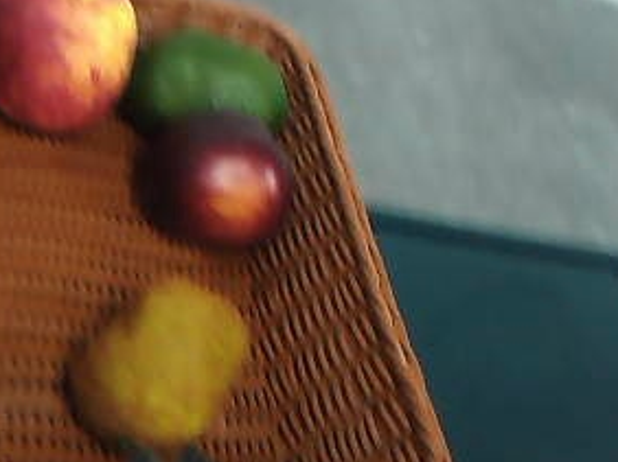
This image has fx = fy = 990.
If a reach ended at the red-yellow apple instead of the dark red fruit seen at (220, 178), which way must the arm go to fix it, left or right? Right.
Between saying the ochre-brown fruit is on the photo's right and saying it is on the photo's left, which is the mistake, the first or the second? The first.
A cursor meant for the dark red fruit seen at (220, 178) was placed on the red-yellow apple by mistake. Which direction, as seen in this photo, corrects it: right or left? Right.
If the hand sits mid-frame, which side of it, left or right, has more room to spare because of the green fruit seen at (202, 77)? Right.
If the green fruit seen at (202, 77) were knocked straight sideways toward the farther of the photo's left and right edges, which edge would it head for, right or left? Right.
